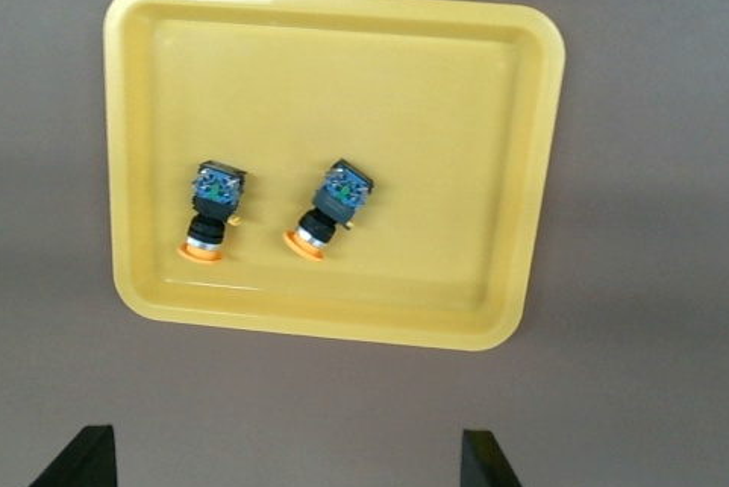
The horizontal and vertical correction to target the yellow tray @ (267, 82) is 4 cm left and 14 cm up.
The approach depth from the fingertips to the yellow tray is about 31 cm.
